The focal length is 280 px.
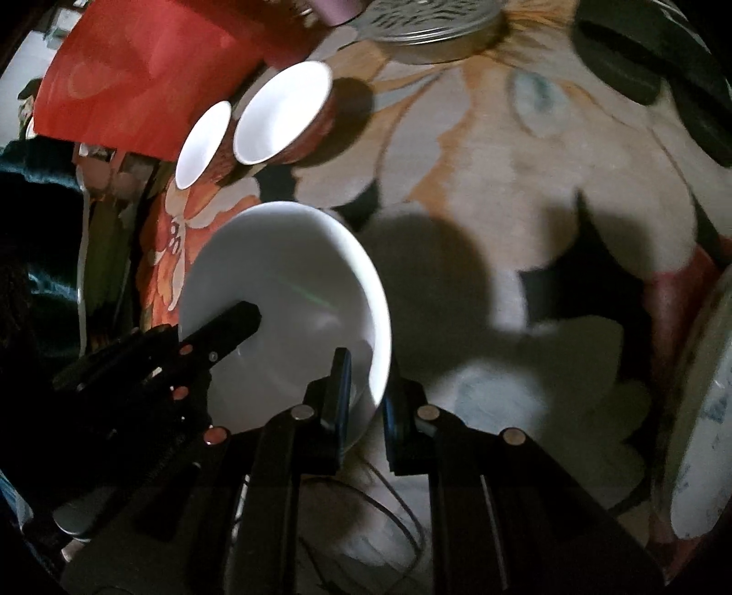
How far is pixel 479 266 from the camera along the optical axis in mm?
164

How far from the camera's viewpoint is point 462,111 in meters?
0.171

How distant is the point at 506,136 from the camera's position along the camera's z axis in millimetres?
156

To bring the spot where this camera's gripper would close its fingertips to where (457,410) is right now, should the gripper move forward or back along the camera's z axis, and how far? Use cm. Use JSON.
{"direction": "forward", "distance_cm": 3.3}

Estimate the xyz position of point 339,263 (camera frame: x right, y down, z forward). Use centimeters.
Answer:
(-0.9, -1.2, 12.0)

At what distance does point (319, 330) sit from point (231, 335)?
0.152ft

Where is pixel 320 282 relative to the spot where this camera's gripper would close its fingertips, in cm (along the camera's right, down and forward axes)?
(-2.1, -4.1, 0.8)

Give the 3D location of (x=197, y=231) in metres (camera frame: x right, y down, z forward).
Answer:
(-0.214, -0.078, 0.318)

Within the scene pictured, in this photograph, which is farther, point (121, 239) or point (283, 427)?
point (121, 239)

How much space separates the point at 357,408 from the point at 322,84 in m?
0.243

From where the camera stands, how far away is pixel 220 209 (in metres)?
0.297

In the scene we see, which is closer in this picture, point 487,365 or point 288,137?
point 487,365

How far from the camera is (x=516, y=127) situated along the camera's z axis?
15.2cm

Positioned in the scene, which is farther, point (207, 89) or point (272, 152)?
point (207, 89)

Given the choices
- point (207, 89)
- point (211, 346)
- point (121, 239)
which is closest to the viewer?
point (211, 346)

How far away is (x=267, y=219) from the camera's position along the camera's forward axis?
0.378 feet

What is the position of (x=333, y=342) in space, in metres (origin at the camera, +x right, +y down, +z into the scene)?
(-0.015, 0.026, 0.146)

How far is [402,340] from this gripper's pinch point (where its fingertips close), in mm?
61

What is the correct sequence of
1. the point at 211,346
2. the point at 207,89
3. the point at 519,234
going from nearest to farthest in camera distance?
the point at 211,346, the point at 519,234, the point at 207,89

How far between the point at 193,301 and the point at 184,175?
25.7 cm

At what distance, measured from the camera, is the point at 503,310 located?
0.509 feet

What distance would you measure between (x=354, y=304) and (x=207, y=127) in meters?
0.317

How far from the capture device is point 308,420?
7.4 centimetres

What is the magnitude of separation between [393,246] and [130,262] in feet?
1.915

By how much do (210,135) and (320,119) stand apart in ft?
0.657

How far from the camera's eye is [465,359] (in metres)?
0.163

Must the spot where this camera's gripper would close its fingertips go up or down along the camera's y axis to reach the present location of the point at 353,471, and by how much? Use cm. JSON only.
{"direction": "down", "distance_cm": 10.7}
